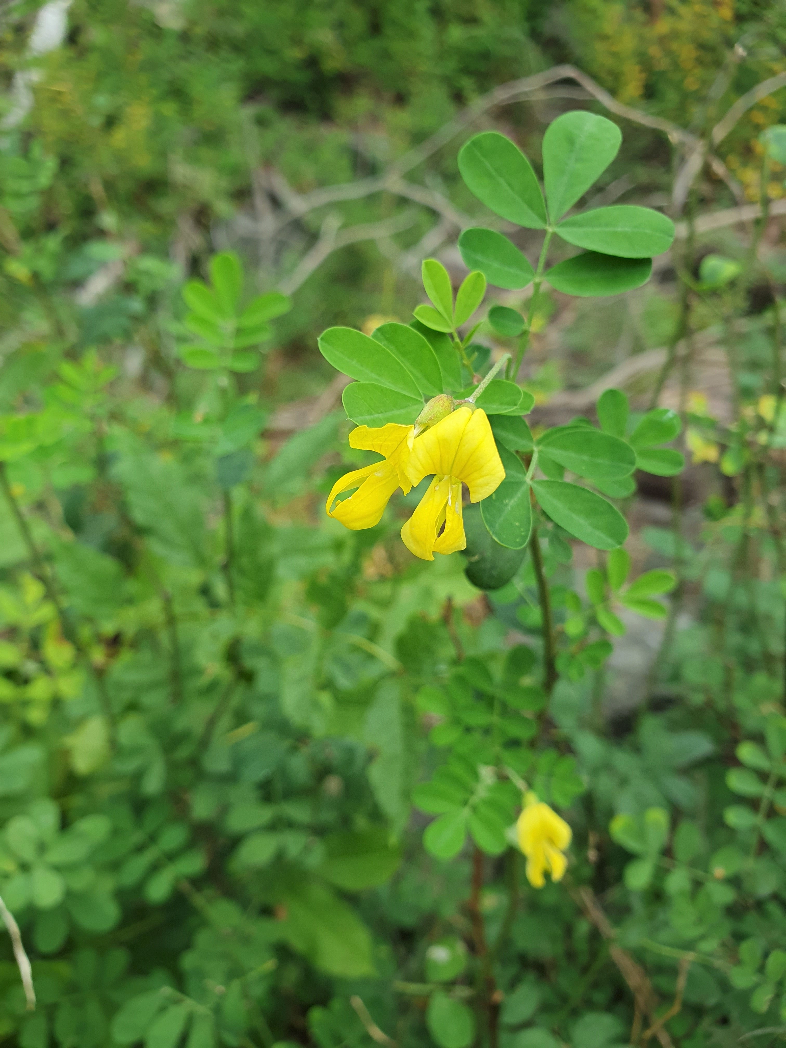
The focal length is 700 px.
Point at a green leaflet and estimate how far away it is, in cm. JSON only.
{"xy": [619, 231], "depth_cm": 9.7}
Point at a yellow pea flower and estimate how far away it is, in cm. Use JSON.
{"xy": [450, 470], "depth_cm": 8.2}
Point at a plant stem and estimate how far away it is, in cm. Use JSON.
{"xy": [544, 613], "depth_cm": 10.9}
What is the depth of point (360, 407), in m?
0.082
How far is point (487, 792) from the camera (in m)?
0.132
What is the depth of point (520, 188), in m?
0.104
